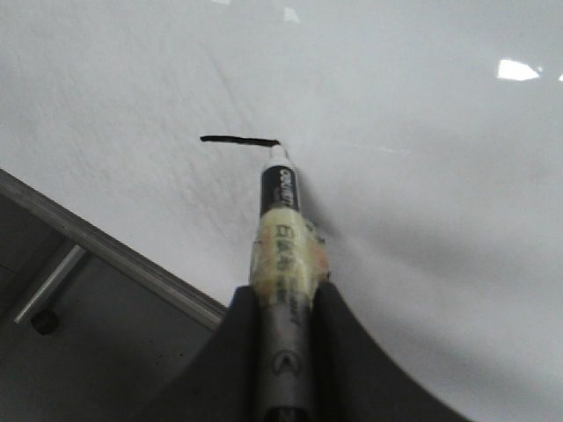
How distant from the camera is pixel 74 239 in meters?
0.28

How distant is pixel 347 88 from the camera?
0.15 metres

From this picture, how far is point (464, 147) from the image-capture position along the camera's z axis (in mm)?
141

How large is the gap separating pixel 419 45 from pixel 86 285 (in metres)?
1.25

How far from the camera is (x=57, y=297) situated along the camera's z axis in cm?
120.0

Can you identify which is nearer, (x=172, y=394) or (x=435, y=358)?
(x=172, y=394)

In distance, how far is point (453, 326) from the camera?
0.549ft

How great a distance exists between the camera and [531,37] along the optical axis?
12.2 centimetres

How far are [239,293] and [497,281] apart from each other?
3.76 inches

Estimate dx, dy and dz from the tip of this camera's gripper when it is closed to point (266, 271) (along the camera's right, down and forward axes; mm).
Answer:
(-6, -12, 6)

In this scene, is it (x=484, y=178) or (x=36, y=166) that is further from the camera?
(x=36, y=166)

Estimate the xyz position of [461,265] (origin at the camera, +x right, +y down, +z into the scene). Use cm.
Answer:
(6.4, 2.3, 15.7)

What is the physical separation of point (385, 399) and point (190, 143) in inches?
6.33

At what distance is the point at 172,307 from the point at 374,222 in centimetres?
14.1

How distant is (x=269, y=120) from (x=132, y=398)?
1.07 metres

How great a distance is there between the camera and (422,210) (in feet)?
0.51

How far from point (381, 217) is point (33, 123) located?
0.692 ft

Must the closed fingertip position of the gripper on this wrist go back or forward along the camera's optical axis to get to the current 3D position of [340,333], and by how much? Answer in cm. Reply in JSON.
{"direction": "back", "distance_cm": 3.1}

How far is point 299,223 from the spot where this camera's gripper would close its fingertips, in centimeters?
3.5

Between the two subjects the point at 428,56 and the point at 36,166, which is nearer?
the point at 428,56

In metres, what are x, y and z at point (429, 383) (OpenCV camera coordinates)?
(0.061, 0.077, 0.183)

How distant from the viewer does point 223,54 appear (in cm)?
17.6

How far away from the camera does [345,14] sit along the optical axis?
0.14m

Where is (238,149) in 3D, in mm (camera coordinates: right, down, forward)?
(-20, -23, 189)

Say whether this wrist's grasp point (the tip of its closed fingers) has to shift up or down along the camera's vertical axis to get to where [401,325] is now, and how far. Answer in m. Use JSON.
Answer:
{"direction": "down", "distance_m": 0.019}

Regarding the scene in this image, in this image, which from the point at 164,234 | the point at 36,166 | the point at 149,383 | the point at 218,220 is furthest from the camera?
the point at 149,383

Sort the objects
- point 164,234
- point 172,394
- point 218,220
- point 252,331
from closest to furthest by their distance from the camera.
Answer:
point 172,394
point 252,331
point 218,220
point 164,234
